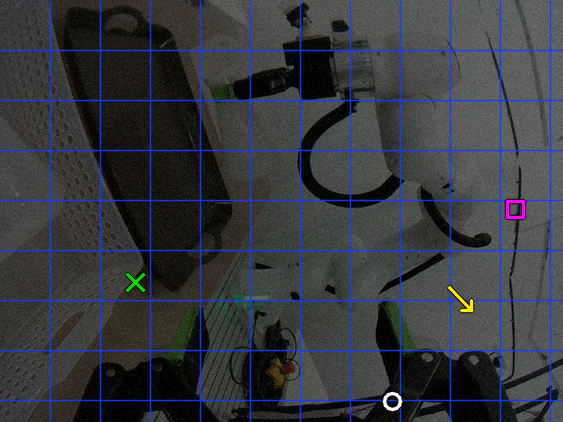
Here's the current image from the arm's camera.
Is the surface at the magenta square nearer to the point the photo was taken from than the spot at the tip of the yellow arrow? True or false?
True.
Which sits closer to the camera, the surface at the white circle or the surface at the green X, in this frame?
The surface at the white circle.
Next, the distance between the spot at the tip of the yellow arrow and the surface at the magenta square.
About 0.77 metres.
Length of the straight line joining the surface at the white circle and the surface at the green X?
About 0.35 metres.
